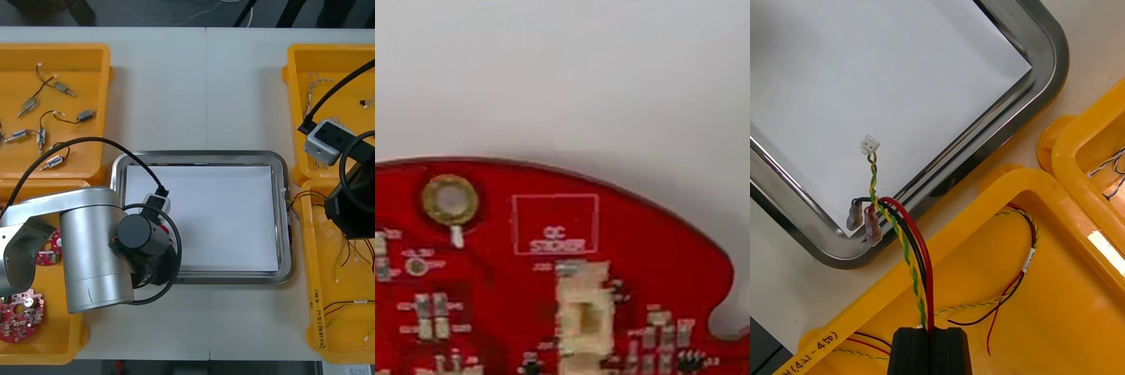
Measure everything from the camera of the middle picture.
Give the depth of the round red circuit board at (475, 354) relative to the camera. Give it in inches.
Around 3.6 inches.
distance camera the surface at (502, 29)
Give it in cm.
Somewhere near 9.7 centimeters.
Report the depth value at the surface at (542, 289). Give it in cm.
Its depth is about 8.9 centimeters.
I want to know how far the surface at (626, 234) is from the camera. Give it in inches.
3.4 inches from the camera.
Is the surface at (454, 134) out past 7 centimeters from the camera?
Yes
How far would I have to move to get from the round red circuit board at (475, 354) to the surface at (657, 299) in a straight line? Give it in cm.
roughly 2.3 centimeters
